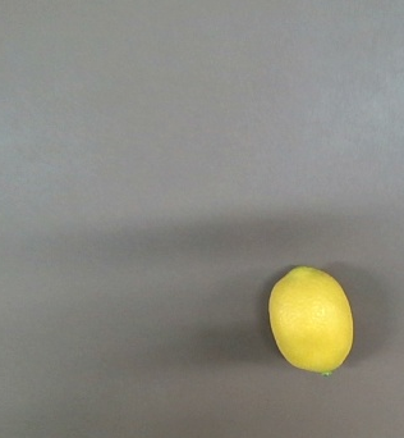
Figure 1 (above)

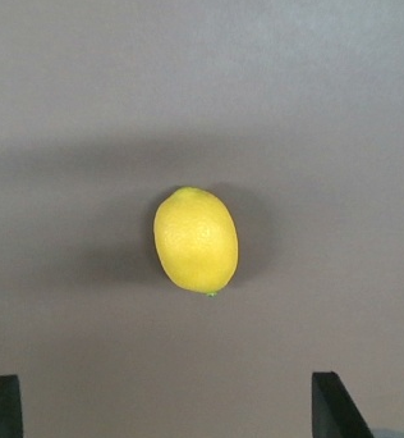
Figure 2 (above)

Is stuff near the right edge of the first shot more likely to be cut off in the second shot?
no
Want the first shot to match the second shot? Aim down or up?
down
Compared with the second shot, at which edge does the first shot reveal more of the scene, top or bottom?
top
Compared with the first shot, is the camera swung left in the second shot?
no
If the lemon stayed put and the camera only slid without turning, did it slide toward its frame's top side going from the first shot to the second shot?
no
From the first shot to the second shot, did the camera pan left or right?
right
